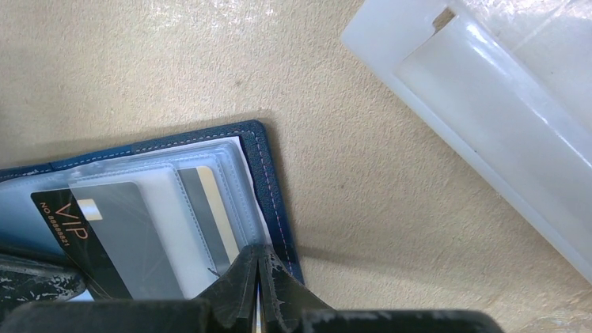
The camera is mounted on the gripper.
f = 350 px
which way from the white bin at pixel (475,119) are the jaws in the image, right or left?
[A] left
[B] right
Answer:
A
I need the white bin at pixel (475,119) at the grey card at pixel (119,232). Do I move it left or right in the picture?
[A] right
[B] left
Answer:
B
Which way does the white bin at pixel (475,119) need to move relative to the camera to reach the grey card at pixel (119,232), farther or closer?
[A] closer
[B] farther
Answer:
B
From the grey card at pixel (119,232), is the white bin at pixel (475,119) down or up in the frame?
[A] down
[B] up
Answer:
B
